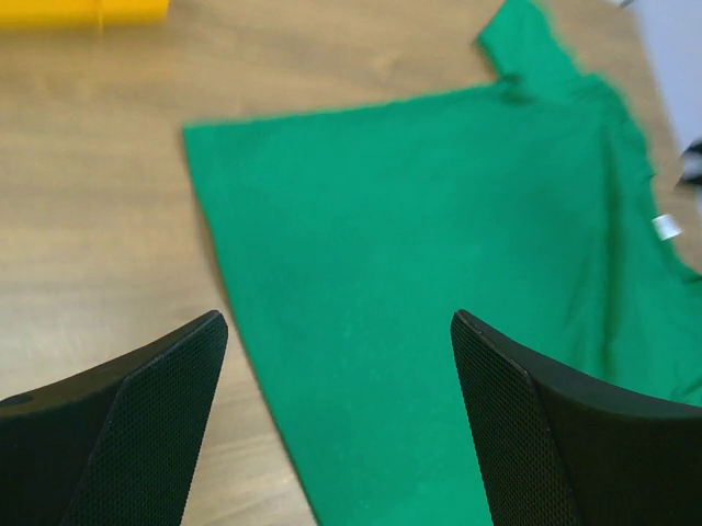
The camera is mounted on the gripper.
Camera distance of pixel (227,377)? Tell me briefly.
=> In camera coordinates, pixel (227,377) has a depth of 10.4 inches.
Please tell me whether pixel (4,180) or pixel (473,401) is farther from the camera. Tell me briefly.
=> Between pixel (4,180) and pixel (473,401), the object deeper in the scene is pixel (4,180).
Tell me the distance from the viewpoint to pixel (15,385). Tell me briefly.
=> The distance from the camera to pixel (15,385) is 8.4 inches.
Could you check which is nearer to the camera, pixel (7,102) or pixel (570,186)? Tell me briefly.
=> Between pixel (570,186) and pixel (7,102), the nearer to the camera turns out to be pixel (7,102).
